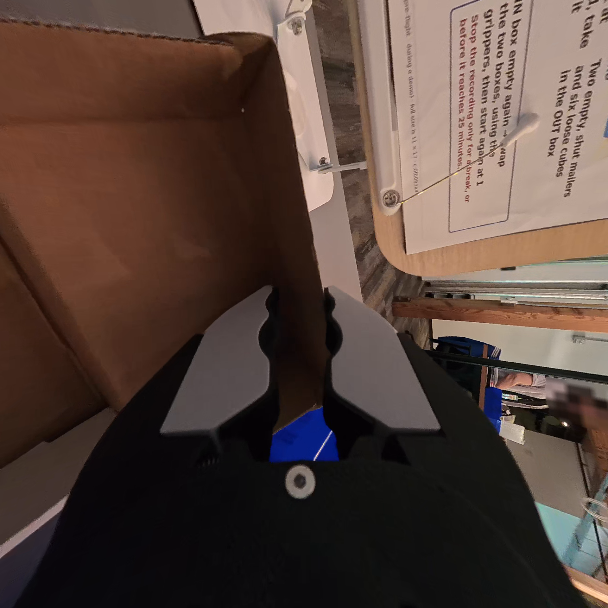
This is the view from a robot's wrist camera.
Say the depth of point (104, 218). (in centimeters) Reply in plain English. The camera sees point (104, 218) at a depth of 11cm.
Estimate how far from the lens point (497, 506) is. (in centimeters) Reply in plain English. In camera coordinates, point (497, 506) has a depth of 5cm.
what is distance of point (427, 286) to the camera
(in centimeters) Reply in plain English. Along the camera's viewing axis, point (427, 286) is 455cm out.
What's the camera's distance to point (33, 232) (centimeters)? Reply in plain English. The range from the camera to point (33, 232) is 10cm.
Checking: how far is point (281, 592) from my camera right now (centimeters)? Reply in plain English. Point (281, 592) sits 4cm from the camera.
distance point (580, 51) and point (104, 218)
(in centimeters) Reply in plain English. The actual distance between point (580, 51) and point (104, 218) is close to 26cm.
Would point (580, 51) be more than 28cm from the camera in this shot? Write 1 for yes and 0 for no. 0
